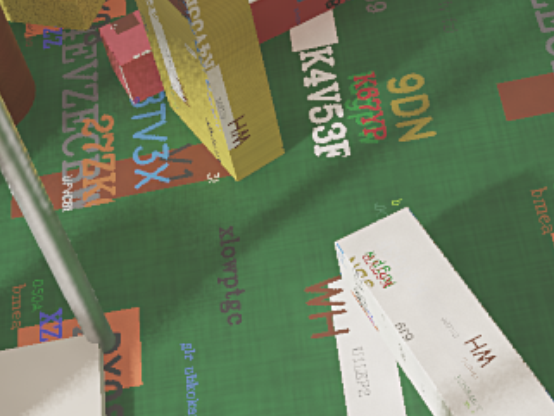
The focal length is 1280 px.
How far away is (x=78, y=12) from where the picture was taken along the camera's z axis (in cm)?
91.0

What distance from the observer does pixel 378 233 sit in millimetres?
719

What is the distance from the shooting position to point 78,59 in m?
0.907

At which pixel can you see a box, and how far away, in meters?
[470,375], 0.653 meters

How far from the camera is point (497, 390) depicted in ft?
2.115

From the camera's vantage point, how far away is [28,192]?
631 mm

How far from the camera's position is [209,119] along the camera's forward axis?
0.787 m
